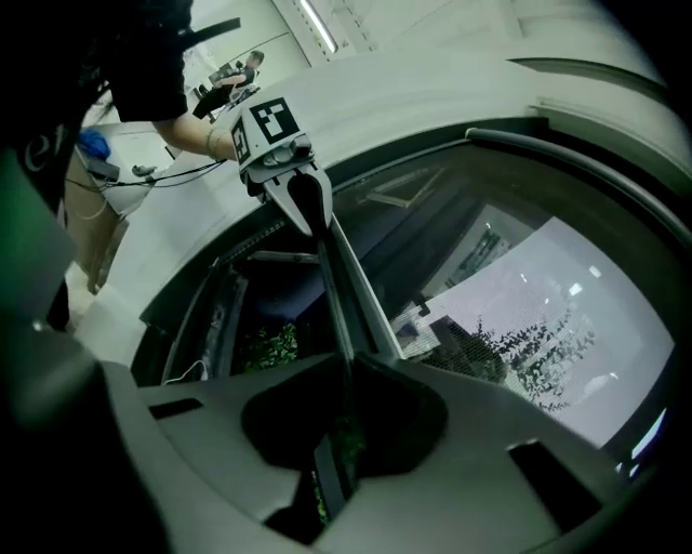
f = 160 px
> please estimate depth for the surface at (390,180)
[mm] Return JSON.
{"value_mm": 373}
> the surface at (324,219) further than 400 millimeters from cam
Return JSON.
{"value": false}
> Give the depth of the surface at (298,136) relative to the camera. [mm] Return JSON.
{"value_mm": 171}
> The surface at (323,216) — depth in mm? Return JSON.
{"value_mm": 233}
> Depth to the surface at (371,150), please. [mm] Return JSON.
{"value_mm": 364}
